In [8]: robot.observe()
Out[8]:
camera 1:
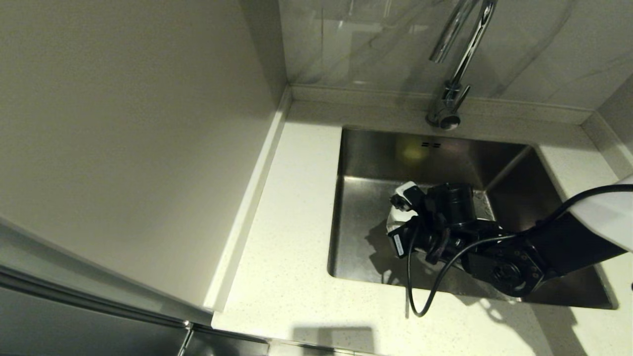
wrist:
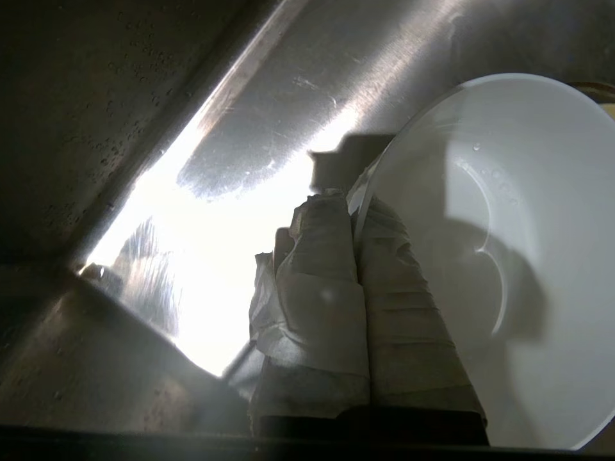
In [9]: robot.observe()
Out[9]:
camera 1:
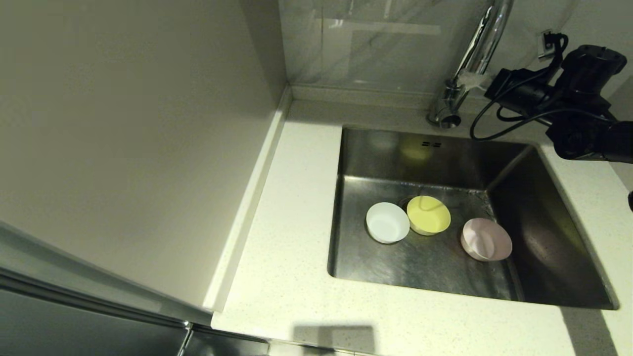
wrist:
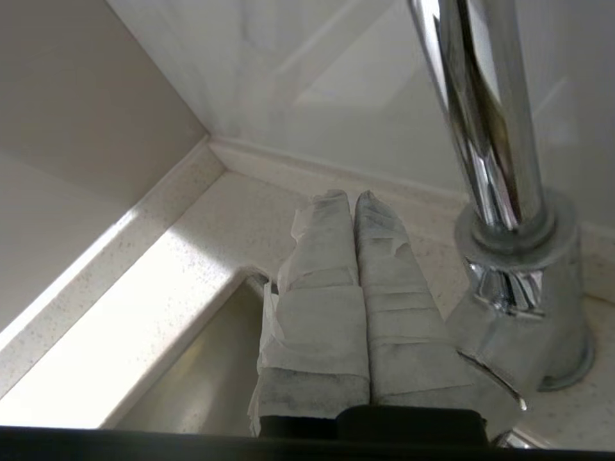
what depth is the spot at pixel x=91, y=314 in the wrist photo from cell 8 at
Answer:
26.6 cm
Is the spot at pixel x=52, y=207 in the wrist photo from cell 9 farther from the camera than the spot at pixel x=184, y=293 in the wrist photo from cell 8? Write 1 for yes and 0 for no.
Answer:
1
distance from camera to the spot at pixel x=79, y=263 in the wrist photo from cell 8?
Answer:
26.4 cm
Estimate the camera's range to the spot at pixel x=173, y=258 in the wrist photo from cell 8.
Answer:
27.7 cm
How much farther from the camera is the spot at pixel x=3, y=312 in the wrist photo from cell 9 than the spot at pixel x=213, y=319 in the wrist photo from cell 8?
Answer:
17.2 cm
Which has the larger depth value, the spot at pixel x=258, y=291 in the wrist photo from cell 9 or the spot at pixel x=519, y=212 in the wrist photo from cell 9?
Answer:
The spot at pixel x=258, y=291 in the wrist photo from cell 9
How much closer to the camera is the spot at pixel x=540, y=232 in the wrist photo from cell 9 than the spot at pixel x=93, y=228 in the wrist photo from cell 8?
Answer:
10.5 cm
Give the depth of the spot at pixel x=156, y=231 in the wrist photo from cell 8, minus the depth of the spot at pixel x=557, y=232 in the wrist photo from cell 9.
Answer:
11.9 cm
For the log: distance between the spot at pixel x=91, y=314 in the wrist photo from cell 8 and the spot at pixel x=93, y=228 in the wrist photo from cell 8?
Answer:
5.5 cm
